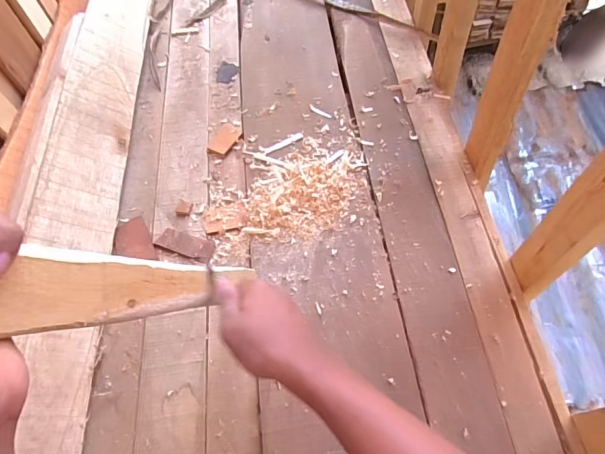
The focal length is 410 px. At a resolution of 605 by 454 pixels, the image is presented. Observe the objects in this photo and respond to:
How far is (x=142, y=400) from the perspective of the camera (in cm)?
52.3

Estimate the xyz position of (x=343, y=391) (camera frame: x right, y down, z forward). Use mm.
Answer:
(32, 129, 325)

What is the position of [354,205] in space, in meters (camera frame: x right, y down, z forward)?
(0.081, -0.033, 0.640)

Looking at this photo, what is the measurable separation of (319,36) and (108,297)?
762 mm

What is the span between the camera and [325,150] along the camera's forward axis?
702 millimetres

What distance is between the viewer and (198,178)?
0.698m

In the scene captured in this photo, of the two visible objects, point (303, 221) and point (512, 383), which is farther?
point (303, 221)

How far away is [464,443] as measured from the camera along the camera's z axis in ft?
1.571

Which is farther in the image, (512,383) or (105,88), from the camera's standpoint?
(105,88)

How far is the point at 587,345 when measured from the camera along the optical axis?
974 millimetres

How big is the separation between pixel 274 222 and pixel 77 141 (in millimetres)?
349

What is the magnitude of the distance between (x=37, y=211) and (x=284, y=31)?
23.57 inches

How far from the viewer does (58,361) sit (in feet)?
1.675

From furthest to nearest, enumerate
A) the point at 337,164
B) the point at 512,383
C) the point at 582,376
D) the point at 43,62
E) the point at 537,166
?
the point at 537,166
the point at 582,376
the point at 43,62
the point at 337,164
the point at 512,383

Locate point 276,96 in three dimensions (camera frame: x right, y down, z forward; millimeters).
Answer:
(-49, -245, 777)

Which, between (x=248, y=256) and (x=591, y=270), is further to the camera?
(x=591, y=270)

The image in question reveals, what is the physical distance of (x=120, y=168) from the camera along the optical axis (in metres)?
0.693

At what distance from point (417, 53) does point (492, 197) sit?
46.5cm

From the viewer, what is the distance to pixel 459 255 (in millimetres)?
587

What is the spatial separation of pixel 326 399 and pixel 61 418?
0.352 metres

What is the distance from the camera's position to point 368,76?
78.4cm

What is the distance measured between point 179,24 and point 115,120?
0.326 meters

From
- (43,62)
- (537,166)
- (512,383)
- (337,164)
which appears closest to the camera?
(512,383)
